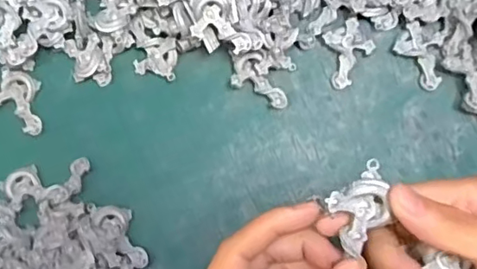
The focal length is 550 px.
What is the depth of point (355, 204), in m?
0.227
